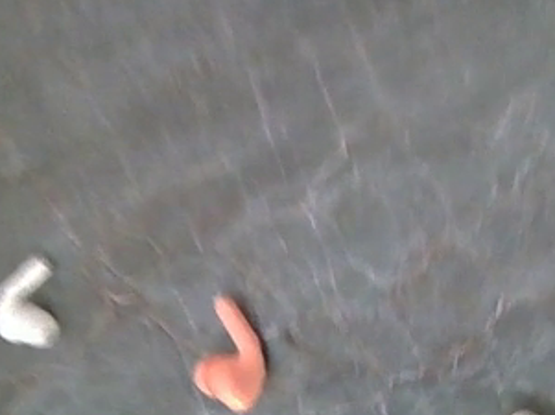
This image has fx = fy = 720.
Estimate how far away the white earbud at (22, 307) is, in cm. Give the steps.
Actual size ~ 2.8 cm
Opposite edges: (17, 268), (28, 345)
Size in the image = sqrt((28 - 17)**2 + (345 - 268)**2) = 78 px
Depth = focal length * actual size / size in the image = 720 * 2.8 / 78 = 25.8 cm
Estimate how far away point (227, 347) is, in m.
0.220
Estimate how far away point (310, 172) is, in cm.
19.9
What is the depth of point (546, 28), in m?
0.163
